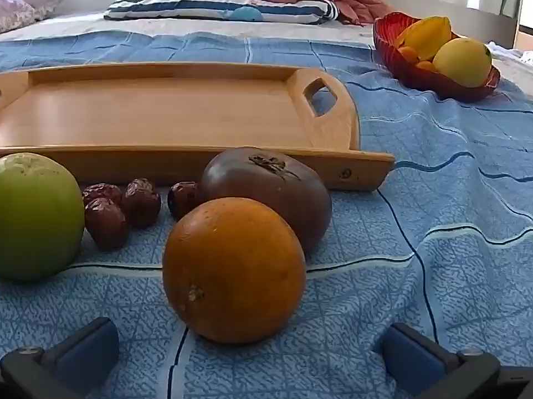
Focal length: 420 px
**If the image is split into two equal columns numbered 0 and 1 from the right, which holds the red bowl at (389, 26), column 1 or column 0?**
column 0

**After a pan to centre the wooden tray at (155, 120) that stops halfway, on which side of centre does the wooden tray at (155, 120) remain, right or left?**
left

